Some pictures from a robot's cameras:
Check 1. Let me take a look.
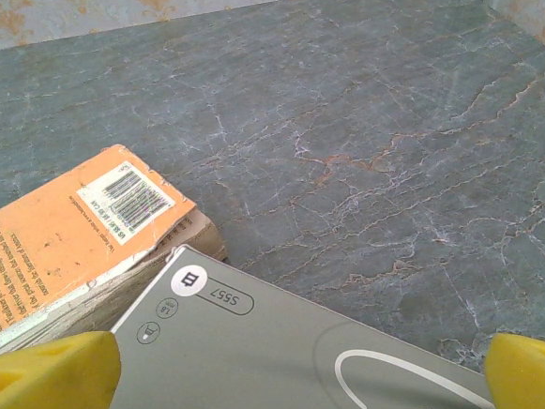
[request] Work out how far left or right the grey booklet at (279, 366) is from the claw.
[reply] Looks like 0.8 cm left.
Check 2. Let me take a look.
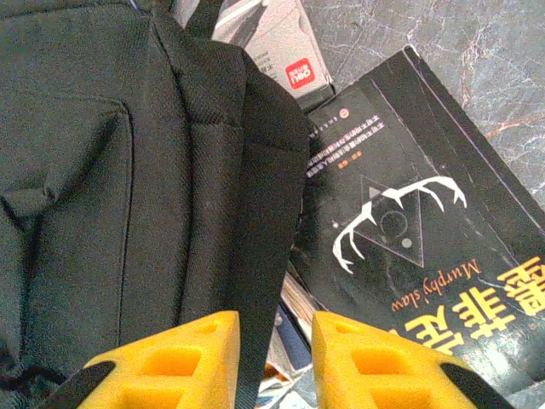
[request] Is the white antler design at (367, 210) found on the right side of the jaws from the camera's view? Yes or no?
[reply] Yes
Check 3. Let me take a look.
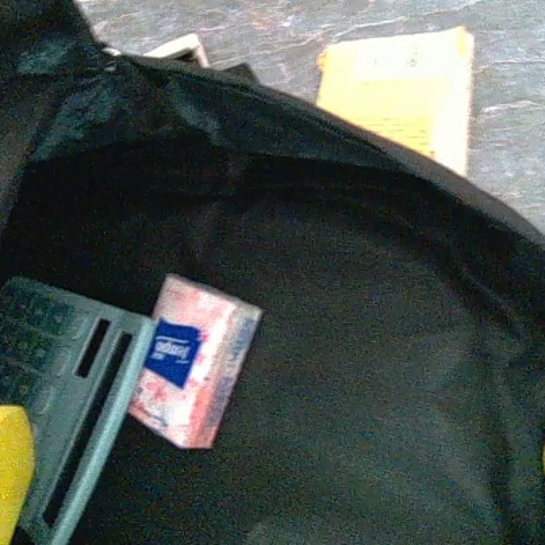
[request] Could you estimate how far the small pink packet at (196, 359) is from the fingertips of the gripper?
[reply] Roughly 17.9 cm.
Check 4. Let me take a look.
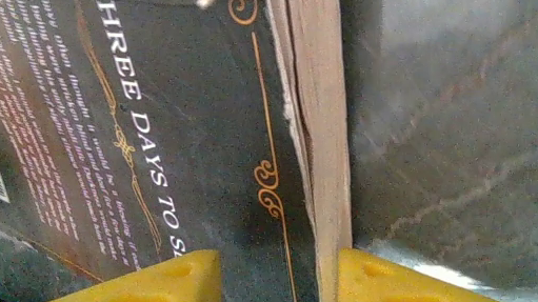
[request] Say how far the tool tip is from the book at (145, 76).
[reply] 5.9 cm, roughly.
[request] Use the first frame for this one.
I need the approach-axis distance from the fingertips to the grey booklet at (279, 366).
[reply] Estimated 1.6 cm.
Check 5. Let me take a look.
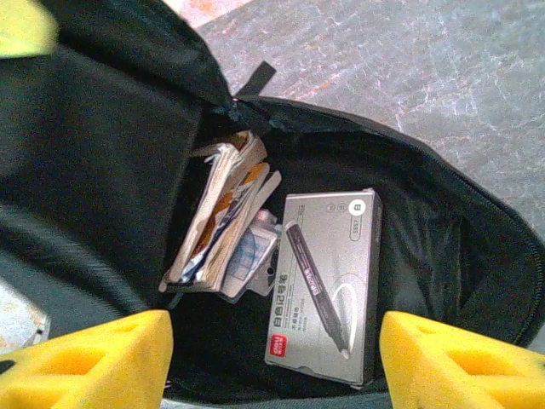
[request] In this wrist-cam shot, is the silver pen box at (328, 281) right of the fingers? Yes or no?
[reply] Yes
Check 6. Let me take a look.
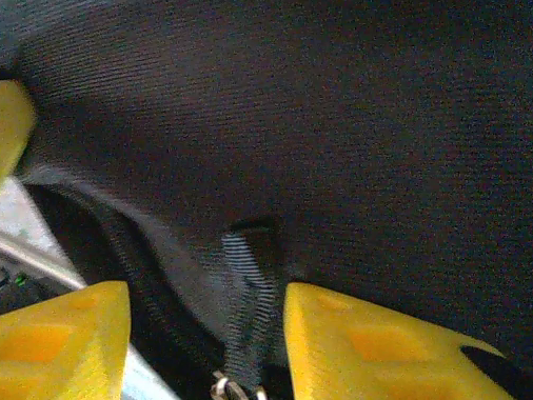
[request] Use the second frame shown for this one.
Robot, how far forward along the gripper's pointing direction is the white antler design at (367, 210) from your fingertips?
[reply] 12.5 cm or so.
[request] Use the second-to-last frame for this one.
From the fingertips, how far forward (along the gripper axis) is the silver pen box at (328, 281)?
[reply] The silver pen box at (328, 281) is 14.7 cm ahead.
